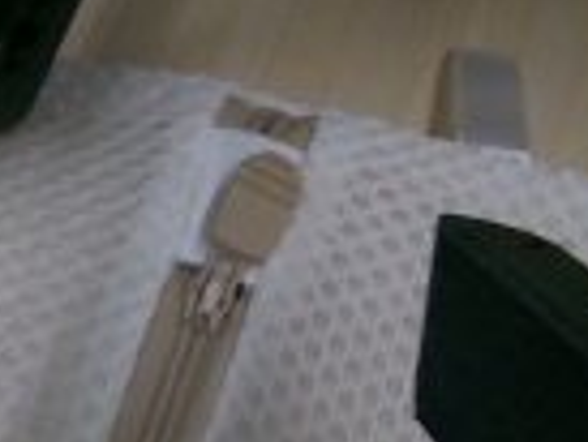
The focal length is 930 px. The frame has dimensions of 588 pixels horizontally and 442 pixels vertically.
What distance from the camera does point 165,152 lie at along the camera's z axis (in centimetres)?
15.6

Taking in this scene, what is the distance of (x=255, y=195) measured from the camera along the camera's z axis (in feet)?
0.512

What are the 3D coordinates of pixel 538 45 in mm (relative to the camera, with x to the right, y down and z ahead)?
(44, -32, 186)

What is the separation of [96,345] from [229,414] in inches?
0.87

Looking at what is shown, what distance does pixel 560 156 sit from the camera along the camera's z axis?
0.573 ft

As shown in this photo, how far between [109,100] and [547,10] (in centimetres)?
8.7

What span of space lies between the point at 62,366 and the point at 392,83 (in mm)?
80

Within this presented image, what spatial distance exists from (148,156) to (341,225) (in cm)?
3.4

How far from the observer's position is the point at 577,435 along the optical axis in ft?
0.258

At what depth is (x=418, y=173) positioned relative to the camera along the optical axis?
0.161 meters

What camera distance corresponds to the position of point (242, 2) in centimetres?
17.6

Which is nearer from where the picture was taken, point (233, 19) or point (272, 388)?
point (272, 388)

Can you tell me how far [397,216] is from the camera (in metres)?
0.159

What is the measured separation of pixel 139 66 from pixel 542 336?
0.100 metres

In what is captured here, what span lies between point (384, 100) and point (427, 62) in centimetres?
1.3

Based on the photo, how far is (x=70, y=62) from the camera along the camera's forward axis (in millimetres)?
159

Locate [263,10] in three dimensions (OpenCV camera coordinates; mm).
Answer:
(-6, -38, 176)

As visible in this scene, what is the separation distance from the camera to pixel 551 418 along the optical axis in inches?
3.22

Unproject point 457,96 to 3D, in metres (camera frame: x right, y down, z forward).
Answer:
(0.028, -0.022, 0.175)
